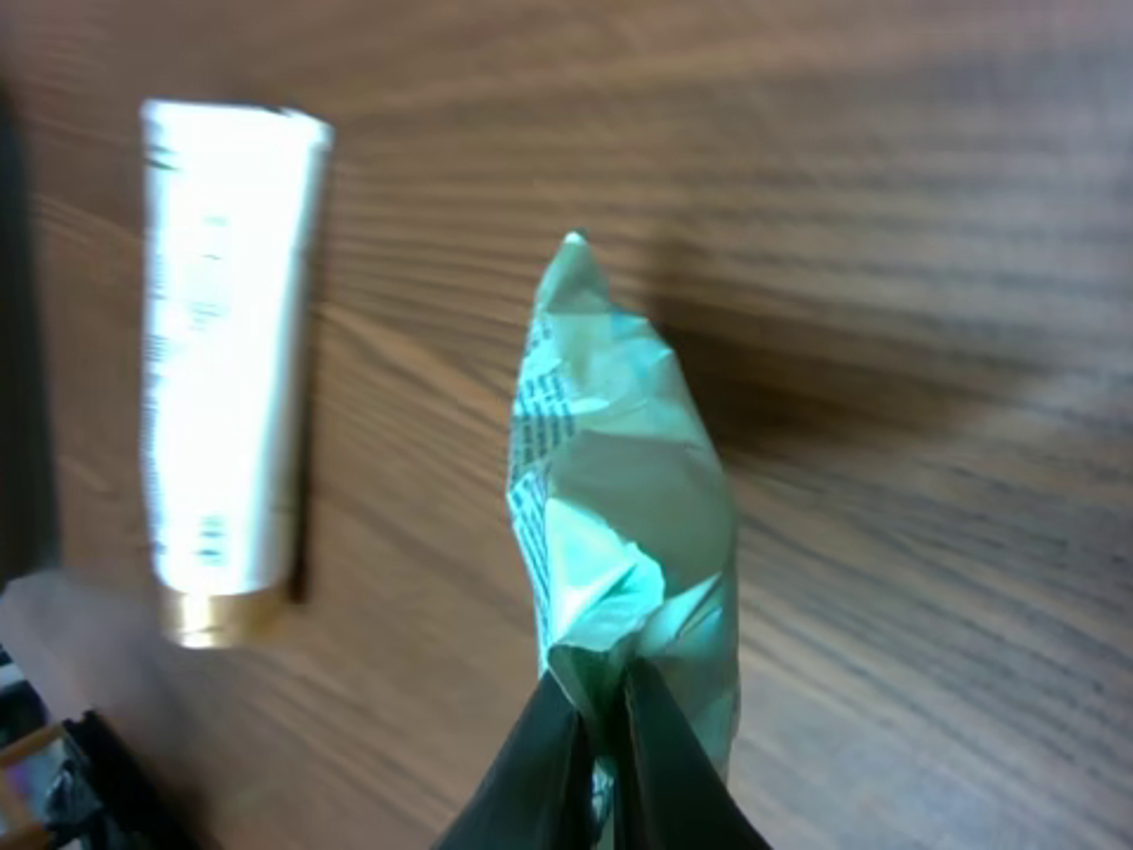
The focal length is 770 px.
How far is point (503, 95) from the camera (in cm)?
22.3
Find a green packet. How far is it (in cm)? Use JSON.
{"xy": [621, 506], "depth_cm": 9.6}
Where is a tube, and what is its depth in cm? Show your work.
Pixel: (234, 154)
Edge pixels: (236, 107), (236, 643)
Apparent size = 643 - 107 = 536 px
Actual size ≈ 21.1 cm
Depth = focal length × actual size / apparent size = 770 × 21.1 / 536 = 30.3 cm
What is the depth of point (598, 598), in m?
0.090
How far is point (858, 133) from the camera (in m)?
0.165
